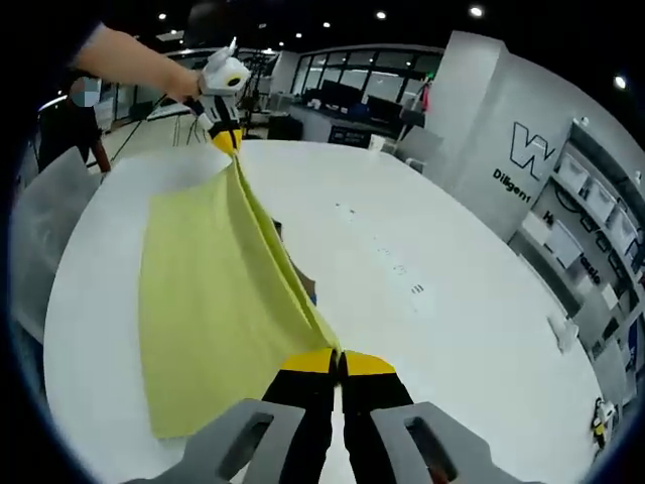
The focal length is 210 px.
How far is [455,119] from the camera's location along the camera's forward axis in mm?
1717

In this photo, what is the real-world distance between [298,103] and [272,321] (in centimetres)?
310.8

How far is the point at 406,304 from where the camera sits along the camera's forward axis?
0.276 meters

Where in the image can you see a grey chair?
[50, 232]

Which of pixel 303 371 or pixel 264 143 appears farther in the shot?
pixel 264 143

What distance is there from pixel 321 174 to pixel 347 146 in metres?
0.428

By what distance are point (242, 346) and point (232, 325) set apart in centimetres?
2.4

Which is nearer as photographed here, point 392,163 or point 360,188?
point 360,188

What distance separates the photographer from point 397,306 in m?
0.269

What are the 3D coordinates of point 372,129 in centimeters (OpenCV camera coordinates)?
(43.2, -140.5, 212.2)

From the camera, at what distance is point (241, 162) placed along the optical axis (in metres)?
0.475

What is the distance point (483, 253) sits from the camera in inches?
18.52

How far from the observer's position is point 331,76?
13.480 feet

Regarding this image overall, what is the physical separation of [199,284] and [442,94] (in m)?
2.761

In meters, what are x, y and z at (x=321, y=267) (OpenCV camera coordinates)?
(-0.017, 0.020, 0.285)

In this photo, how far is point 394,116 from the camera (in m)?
2.379

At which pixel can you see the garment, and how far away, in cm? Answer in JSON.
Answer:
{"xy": [212, 303], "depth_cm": 18.9}

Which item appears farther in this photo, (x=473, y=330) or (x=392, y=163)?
(x=392, y=163)

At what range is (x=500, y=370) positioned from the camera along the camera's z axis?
215mm
